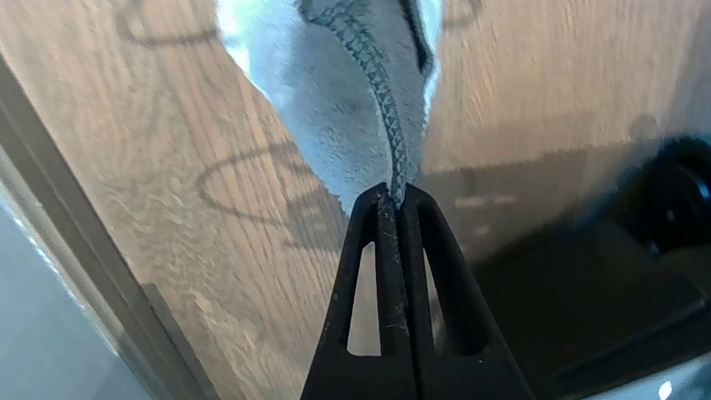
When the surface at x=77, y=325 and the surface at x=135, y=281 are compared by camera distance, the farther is the surface at x=135, y=281.
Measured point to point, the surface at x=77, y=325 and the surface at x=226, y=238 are 165 mm apart.
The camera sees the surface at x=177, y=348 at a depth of 650 mm.
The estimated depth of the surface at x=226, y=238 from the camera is 540 mm.
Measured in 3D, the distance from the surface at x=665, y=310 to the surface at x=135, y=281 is 513 mm.
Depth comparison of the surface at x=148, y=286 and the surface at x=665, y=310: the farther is the surface at x=148, y=286.
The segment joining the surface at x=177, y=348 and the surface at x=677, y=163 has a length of 608 mm.
